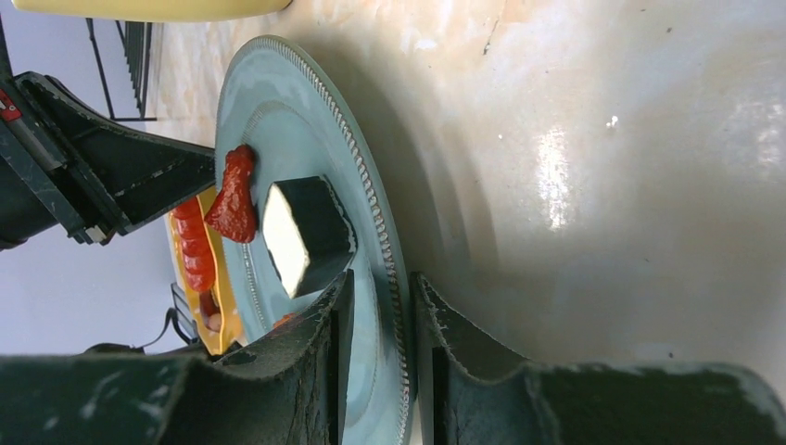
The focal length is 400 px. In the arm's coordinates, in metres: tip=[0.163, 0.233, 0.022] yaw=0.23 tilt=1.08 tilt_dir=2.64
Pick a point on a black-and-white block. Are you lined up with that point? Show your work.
Black-and-white block: pixel (301, 232)
Spot straight below the gripper: (382, 280)
Gap right in the picture ≈ -0.028 m
Gap up in the picture ≈ 0.015 m
Picture right, in the arm's axes = (cos(yaw), sin(yaw)) = (cos(0.23), sin(0.23)) = (0.974, 0.228)
Picture up, in the arm's axes = (-sin(yaw), cos(yaw)) = (-0.228, 0.974)
Move = gap right · picture right + gap up · picture up = -0.028 · (0.974, 0.228) + 0.015 · (-0.228, 0.974) = (-0.031, 0.008) m
Goal = tip + move = (0.163, 0.233) + (-0.031, 0.008) = (0.132, 0.241) m
Length of the move = √((-0.031)² + 0.008²) = 0.032 m
Lined up (within 0.02 m)? 0.032 ≥ 0.02, so no
